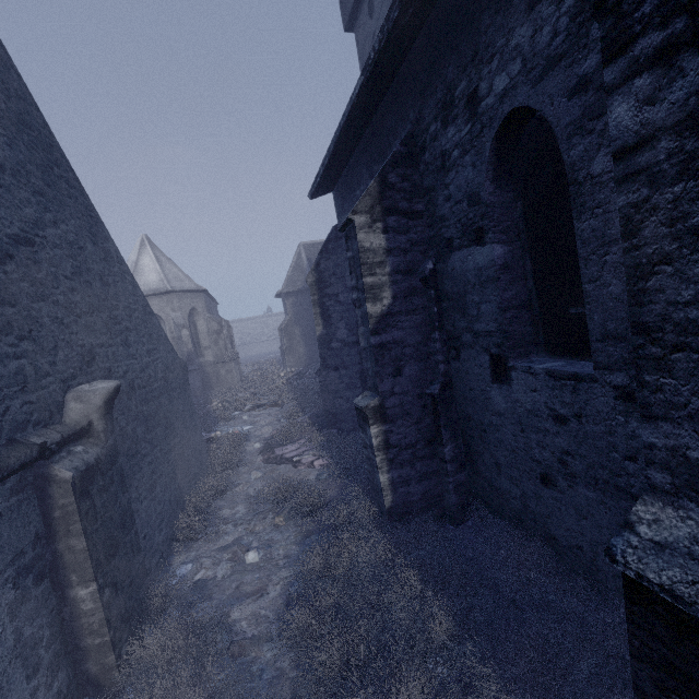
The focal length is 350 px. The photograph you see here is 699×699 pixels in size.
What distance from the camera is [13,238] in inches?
151

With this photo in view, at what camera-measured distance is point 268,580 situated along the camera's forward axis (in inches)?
199

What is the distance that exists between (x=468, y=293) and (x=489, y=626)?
377cm

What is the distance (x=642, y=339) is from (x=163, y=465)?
296 inches

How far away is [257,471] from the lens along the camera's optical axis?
355 inches

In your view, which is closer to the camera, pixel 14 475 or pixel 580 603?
pixel 14 475

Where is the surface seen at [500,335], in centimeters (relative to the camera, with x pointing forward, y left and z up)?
(433, -187, 17)

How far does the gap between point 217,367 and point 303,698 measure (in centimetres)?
2409

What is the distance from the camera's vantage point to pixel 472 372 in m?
5.05

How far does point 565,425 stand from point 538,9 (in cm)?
387

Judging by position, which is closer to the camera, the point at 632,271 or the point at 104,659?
the point at 632,271

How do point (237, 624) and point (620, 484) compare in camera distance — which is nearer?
point (620, 484)

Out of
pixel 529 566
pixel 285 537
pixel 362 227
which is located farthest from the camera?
pixel 285 537

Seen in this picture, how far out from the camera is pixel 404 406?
544cm

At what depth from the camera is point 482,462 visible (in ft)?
17.2

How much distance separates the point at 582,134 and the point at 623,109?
1.56 m

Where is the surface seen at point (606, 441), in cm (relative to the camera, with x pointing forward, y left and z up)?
(323, -238, -85)

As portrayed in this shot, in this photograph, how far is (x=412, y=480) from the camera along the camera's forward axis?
18.1 feet

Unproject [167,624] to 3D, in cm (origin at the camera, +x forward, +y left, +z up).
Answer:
(429, 223, -337)

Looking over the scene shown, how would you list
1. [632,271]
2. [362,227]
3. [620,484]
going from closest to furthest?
1. [632,271]
2. [620,484]
3. [362,227]

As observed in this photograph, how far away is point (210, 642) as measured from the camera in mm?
3842

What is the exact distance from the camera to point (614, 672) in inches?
107

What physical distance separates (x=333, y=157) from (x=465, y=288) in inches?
186
